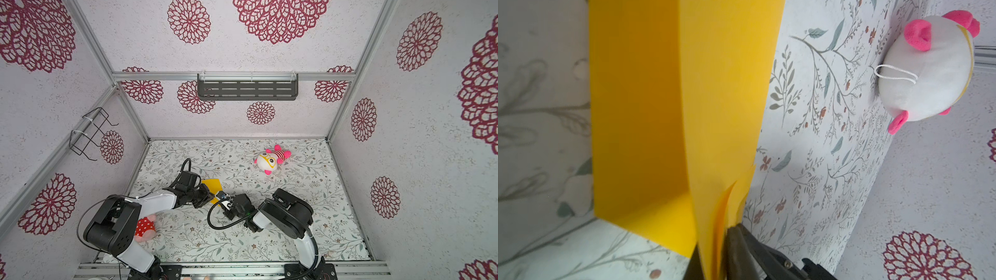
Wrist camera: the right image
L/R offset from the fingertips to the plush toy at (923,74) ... 229 mm to the right
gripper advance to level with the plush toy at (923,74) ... 169 mm
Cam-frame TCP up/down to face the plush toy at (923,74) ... up
